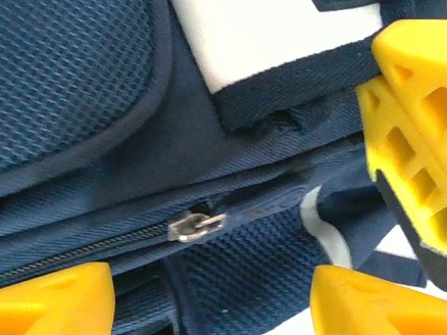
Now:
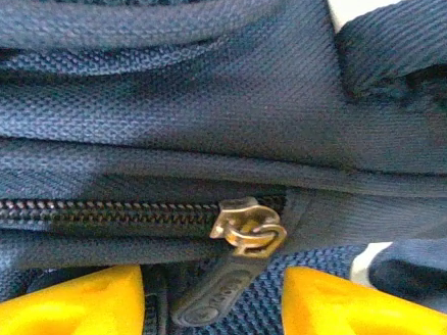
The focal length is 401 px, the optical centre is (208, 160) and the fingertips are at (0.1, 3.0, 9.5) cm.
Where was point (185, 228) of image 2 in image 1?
[152, 240]
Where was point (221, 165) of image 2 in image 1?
[157, 201]
